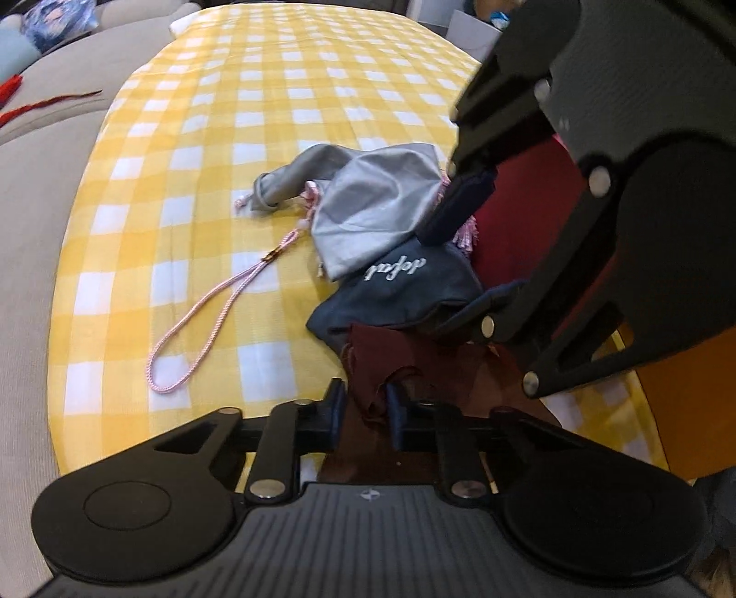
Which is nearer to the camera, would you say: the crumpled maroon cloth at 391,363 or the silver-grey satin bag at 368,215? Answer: the crumpled maroon cloth
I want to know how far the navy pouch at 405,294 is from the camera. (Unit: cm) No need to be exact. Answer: Roughly 17 cm.
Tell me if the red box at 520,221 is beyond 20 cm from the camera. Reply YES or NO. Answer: NO
